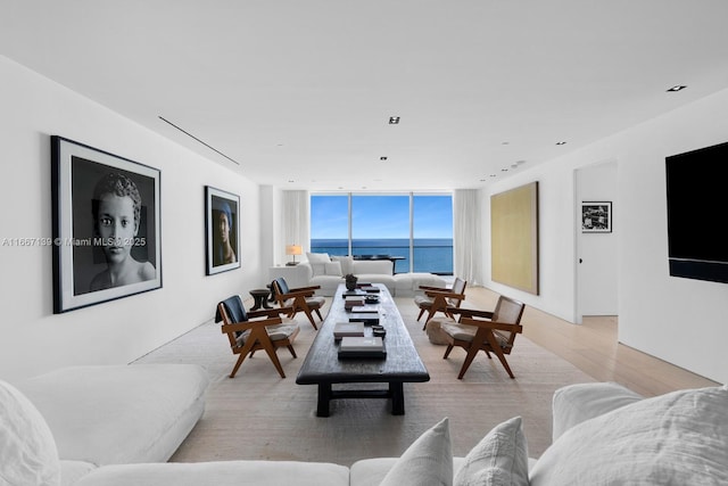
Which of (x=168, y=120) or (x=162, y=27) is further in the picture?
(x=168, y=120)

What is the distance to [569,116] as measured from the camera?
3.83 meters

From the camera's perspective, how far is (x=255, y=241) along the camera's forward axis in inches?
336

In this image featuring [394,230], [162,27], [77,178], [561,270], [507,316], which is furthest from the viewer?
[394,230]

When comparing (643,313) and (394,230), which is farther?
(394,230)

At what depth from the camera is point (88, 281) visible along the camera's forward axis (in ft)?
10.4

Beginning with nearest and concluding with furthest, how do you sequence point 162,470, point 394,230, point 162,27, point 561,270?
1. point 162,470
2. point 162,27
3. point 561,270
4. point 394,230

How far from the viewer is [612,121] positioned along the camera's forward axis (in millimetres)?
4008

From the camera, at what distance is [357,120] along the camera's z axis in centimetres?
386

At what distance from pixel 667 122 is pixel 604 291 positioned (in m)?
3.19

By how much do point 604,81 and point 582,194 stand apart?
353 centimetres

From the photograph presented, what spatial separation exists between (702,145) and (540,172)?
3.12 meters

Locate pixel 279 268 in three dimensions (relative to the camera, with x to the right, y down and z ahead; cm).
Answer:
(-184, 54, 796)

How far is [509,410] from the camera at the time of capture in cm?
279

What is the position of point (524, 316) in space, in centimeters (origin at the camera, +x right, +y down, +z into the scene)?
(263, 121, 599)

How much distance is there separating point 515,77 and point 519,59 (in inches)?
12.1

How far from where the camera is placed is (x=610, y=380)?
132 inches

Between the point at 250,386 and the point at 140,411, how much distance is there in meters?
1.45

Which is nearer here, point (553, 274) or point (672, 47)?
point (672, 47)

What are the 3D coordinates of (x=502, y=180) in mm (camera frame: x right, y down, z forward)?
(3157, -1429, 8383)

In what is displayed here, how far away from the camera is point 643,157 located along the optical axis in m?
4.12

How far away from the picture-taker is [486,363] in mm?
3865

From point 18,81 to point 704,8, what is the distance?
4364 millimetres
